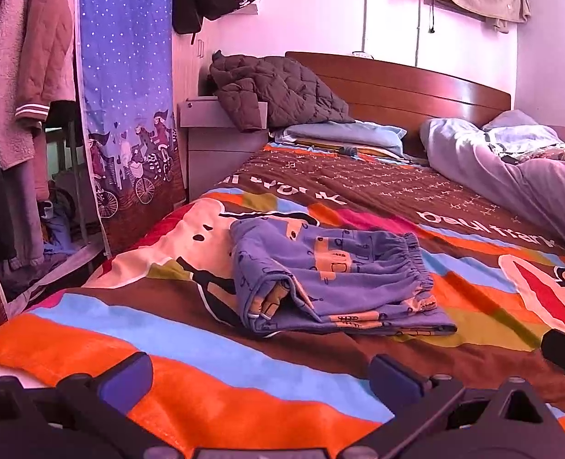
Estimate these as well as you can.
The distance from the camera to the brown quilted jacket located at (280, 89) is 153.8 centimetres.
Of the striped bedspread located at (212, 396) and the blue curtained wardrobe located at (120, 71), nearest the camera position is the striped bedspread.
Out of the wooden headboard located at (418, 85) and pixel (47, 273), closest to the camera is pixel (47, 273).
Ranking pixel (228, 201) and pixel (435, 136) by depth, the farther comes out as pixel (435, 136).
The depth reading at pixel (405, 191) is 93.7 centimetres.
